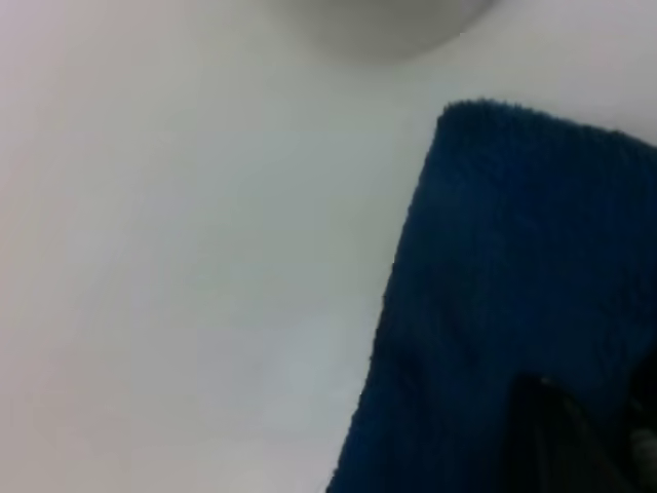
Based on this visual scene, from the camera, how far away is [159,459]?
151 mm

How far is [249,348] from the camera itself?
5.92 inches

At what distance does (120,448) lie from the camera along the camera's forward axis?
153 millimetres

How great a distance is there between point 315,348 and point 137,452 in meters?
0.051

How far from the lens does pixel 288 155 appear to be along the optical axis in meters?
0.153

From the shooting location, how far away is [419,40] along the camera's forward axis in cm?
15.1

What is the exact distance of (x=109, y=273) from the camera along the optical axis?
16.0cm

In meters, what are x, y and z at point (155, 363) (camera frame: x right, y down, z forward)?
(-0.041, 0.027, 0.155)

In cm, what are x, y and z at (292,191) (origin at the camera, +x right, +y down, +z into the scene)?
(-0.8, -1.5, 15.2)

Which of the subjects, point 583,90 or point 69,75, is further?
point 69,75

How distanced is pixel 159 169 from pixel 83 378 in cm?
5.6

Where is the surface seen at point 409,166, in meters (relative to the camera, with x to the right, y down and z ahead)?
(0.020, -0.020, 0.147)

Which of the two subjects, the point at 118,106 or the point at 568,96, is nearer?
the point at 568,96

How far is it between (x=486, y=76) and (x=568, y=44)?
0.064 ft

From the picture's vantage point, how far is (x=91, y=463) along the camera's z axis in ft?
0.506

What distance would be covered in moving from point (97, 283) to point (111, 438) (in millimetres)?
38

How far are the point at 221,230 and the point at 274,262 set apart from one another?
0.016 metres

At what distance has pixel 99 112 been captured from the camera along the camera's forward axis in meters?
0.167

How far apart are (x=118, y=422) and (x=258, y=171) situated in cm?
7.1

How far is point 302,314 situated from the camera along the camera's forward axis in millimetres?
149
